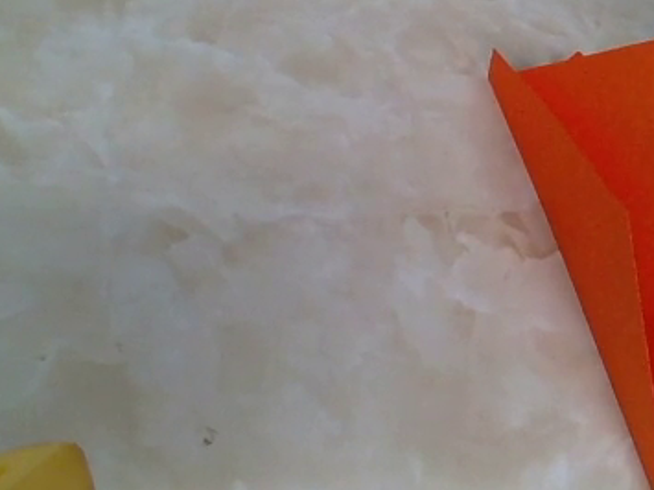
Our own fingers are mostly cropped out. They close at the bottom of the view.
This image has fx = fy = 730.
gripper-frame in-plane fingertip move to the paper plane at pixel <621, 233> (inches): right 2.9; down 1.8
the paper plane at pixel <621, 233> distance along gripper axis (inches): 6.4
